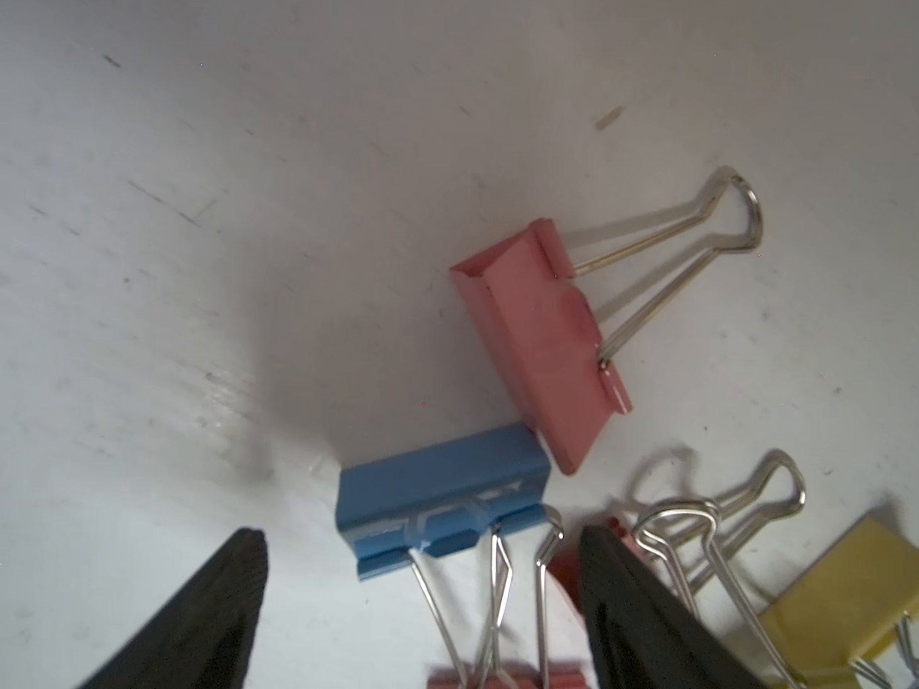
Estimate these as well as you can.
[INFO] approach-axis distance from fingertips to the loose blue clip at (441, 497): 0.4 in
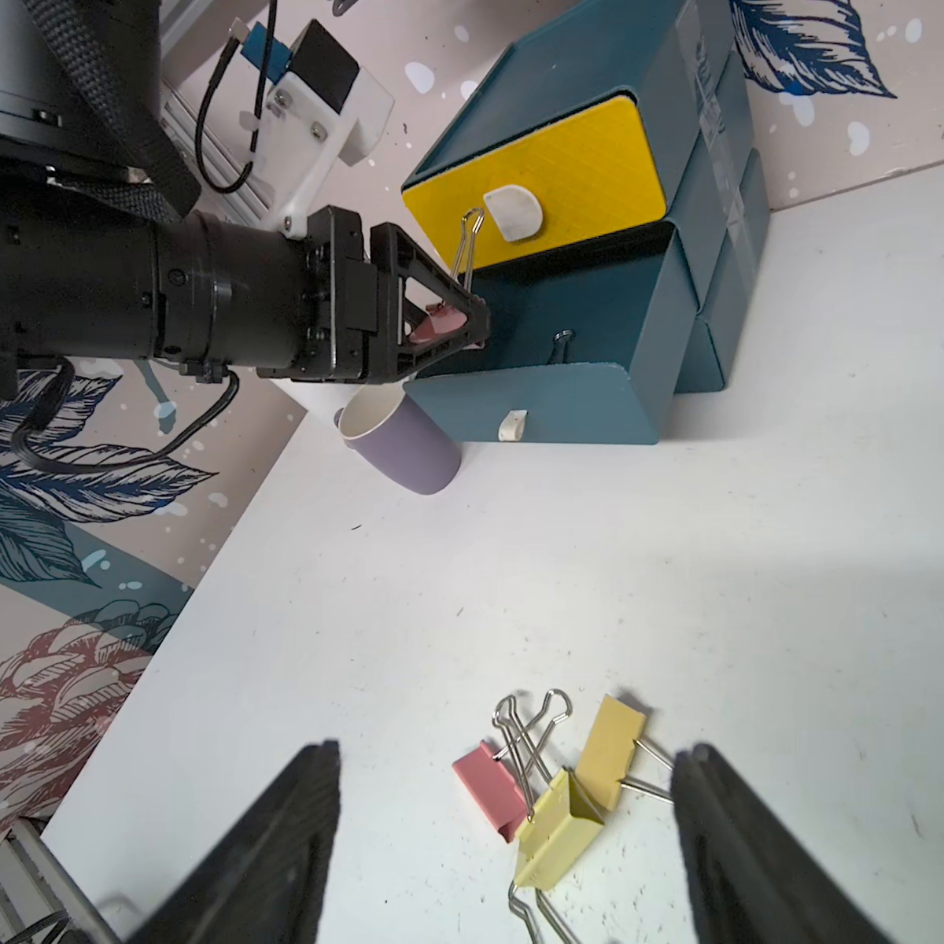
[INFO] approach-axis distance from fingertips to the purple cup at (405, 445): 14.8 in
